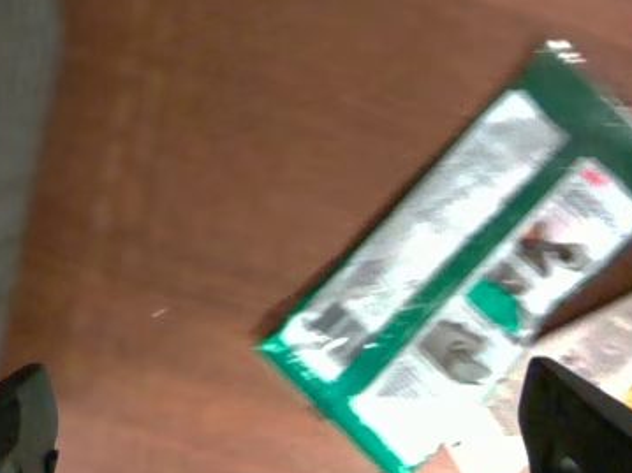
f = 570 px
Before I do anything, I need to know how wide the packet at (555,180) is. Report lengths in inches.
5

